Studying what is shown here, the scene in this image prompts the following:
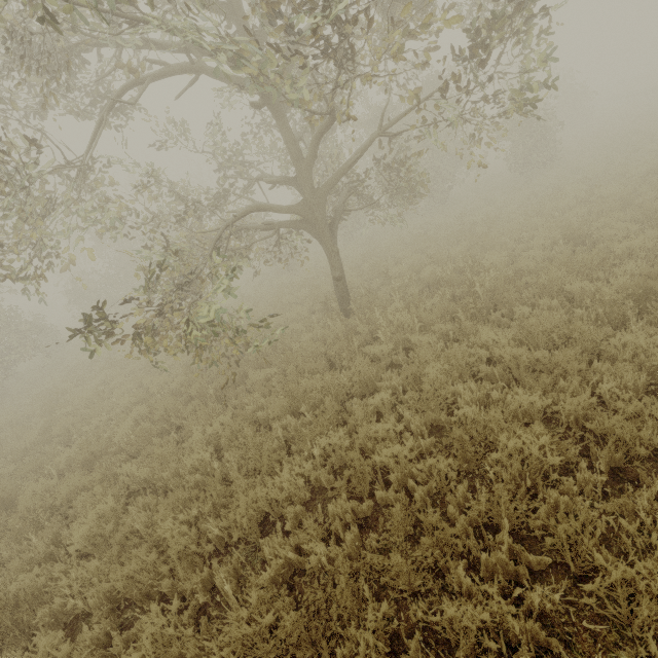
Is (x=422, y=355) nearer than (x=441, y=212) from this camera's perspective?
Yes

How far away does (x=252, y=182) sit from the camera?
9781 mm

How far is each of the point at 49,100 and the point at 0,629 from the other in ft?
34.5

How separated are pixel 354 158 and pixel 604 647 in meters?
8.17

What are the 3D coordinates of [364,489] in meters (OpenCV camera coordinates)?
(0.44, 2.01, 4.11)

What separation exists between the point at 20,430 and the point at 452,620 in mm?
12531

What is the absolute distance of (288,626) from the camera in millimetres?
2736

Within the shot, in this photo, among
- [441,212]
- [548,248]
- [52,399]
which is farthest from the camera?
[441,212]

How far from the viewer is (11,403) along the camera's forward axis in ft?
44.9

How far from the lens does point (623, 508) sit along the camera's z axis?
9.97 feet

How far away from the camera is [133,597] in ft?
12.9

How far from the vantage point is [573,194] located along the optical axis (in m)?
11.0

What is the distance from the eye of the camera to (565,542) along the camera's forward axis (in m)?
2.91

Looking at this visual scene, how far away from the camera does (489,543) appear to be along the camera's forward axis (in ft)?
10.5

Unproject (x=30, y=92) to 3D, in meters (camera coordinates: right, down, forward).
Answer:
(-7.43, -5.90, 8.19)

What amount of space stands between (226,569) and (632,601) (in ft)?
12.9

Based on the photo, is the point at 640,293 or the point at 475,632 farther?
the point at 640,293

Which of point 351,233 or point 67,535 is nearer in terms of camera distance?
point 67,535

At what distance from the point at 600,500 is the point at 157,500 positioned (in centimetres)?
601

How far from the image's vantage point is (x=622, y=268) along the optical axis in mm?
6387

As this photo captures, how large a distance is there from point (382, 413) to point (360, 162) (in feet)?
70.2

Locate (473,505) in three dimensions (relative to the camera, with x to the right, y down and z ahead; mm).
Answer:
(1501, 1832, 3418)

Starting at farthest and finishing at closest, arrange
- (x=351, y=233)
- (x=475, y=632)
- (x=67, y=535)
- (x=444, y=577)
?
1. (x=351, y=233)
2. (x=67, y=535)
3. (x=444, y=577)
4. (x=475, y=632)
